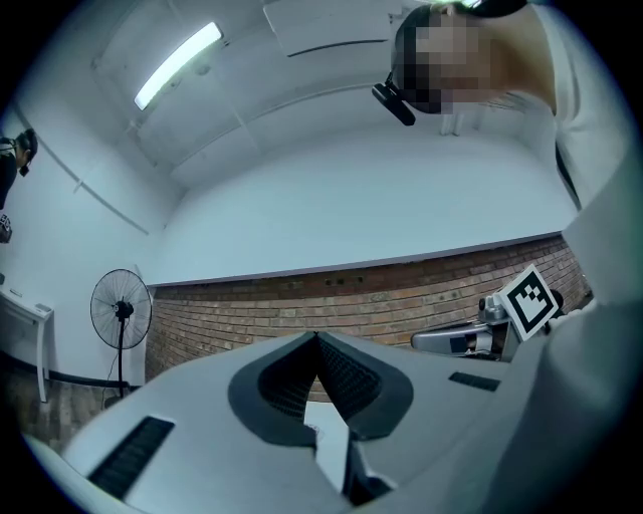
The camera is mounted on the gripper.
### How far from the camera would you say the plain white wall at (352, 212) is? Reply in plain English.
Its depth is about 0.98m.

